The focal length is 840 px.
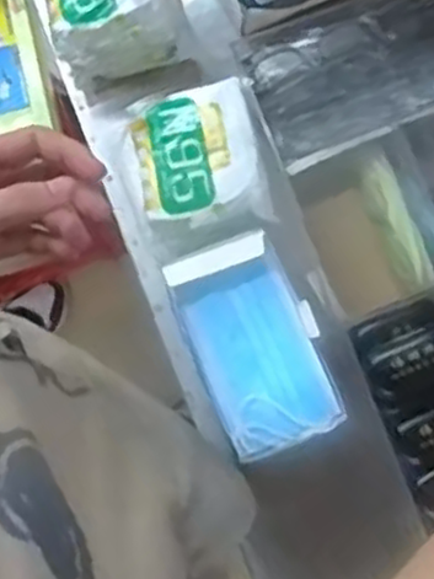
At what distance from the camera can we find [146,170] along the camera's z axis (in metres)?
0.772

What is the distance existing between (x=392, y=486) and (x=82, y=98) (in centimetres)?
51.5

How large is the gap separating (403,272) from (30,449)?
0.450 meters

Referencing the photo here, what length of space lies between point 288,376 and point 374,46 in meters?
0.321

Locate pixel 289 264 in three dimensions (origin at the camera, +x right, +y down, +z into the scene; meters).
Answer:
(0.070, -0.025, 0.807)

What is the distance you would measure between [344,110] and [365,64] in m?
0.048

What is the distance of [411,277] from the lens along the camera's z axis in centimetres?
76.8

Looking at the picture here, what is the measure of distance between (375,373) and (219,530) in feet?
0.653

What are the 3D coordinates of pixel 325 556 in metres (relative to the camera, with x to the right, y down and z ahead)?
(0.115, 0.275, 0.914)

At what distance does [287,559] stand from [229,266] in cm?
36.5

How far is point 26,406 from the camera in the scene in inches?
18.24

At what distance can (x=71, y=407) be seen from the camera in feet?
1.628

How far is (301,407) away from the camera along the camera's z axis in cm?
74.0

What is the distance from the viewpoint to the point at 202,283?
0.763 meters

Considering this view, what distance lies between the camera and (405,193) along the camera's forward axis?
30.46 inches

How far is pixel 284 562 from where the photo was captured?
3.019 feet

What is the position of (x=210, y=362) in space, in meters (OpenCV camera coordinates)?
(-0.004, 0.062, 0.762)

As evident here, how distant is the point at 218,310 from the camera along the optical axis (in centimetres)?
76.0
